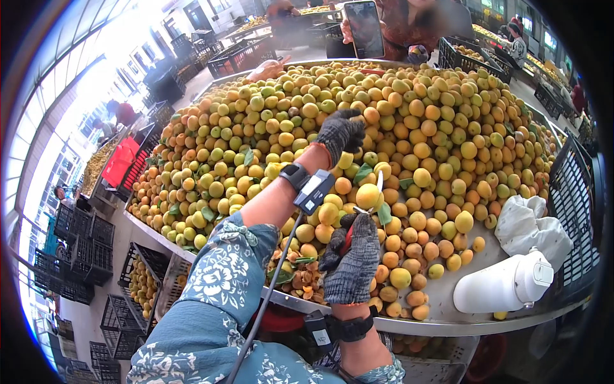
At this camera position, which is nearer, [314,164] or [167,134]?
[314,164]

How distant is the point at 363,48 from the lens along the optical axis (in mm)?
360

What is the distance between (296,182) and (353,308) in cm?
20.6

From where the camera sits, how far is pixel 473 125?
1.214 ft

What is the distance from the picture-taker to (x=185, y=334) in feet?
0.394

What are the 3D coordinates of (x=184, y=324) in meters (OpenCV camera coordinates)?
(-0.111, 0.111, 0.130)

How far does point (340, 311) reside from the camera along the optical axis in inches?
9.47

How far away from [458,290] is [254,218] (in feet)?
1.460

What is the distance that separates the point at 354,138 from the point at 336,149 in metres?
0.081

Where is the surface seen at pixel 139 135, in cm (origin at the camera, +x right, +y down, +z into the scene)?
(-118.4, -48.9, 95.7)

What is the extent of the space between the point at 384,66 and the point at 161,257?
165.6cm

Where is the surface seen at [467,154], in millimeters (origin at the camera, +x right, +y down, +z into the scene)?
(438, -135, 385)

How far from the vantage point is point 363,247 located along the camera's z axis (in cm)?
24.4

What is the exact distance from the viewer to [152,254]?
88.8 cm

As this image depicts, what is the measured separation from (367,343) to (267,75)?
1157mm

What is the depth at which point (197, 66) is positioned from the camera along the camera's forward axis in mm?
2744

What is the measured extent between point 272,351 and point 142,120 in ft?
8.797

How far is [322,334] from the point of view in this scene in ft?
0.794

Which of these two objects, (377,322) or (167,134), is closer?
(377,322)

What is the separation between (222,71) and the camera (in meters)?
1.216
